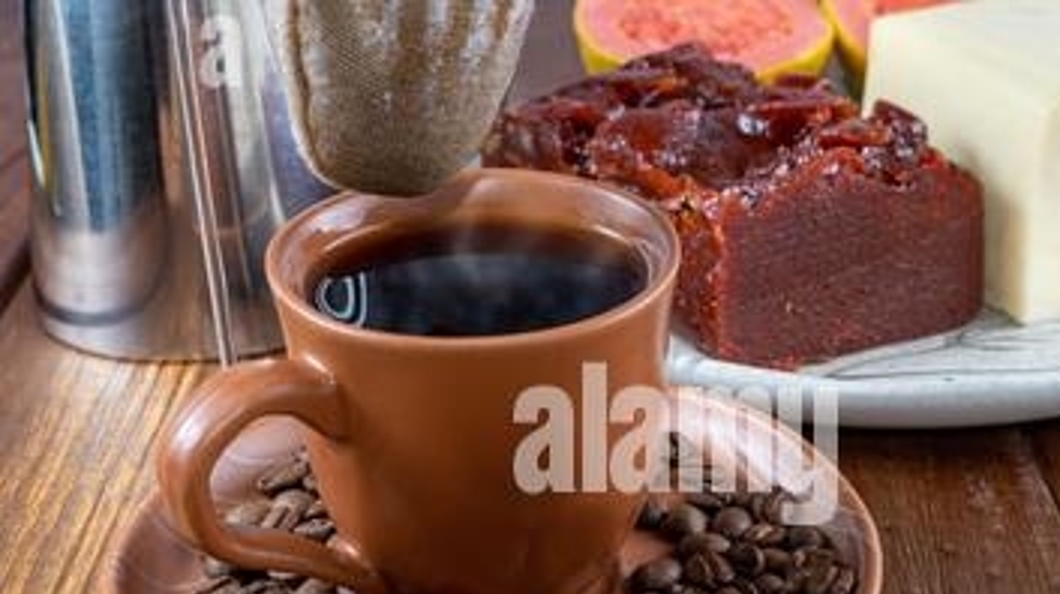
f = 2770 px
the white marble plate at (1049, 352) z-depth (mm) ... 669
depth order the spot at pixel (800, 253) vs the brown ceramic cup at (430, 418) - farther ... spot at pixel (800, 253)
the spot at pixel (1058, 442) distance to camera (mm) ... 637
